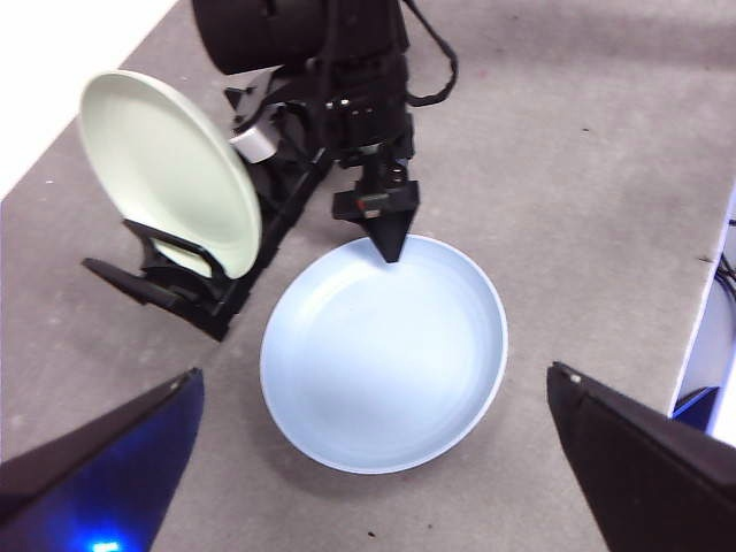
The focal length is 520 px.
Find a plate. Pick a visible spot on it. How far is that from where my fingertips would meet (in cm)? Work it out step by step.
Where the fingertips would meet: pixel (376, 382), depth: about 13.3 cm
Plate: pixel (384, 355), depth: about 43.0 cm
Forward = object depth - fingertip depth = 43.0 - 13.3 = 29.7 cm
Right of the fingertips: about 0.6 cm
Down from the fingertips: about 3.8 cm
Total distance = sqrt(forward^2 + right^2 + down^2) = sqrt(29.7^2 + 0.6^2 + 3.8^2) = 29.9 cm
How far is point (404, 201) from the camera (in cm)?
39.2
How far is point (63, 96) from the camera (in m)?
0.716
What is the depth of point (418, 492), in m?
0.377
